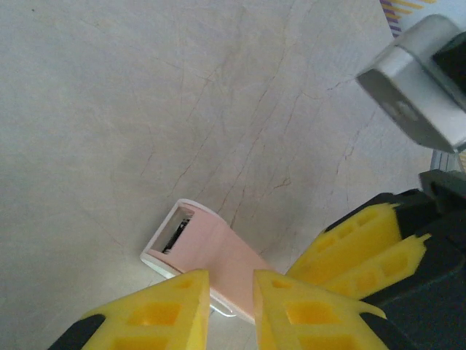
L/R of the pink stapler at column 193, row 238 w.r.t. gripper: left
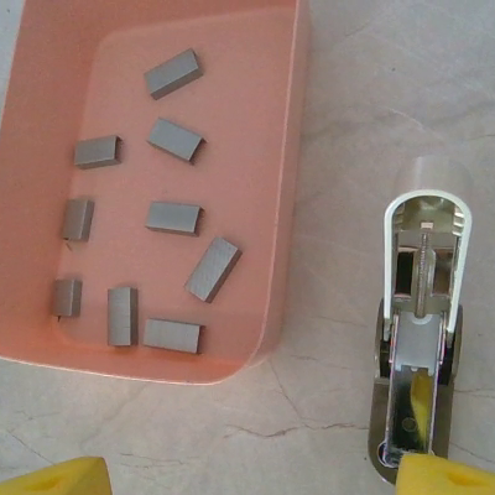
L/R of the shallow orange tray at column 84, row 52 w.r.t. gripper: left
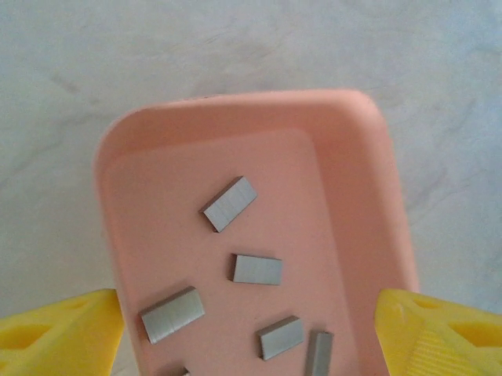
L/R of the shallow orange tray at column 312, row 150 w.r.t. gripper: right
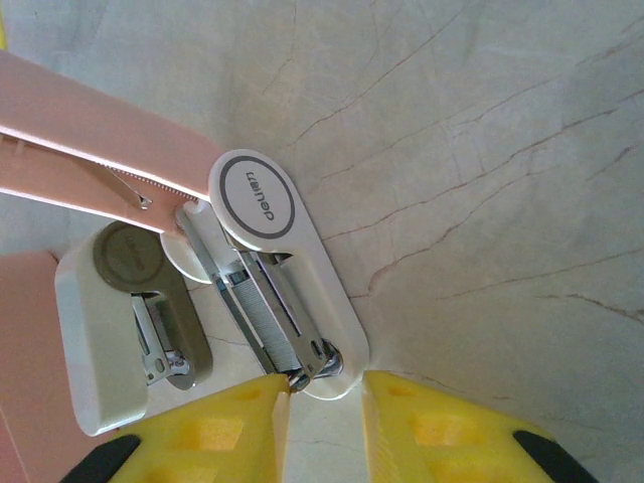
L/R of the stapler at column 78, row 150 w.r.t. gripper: left
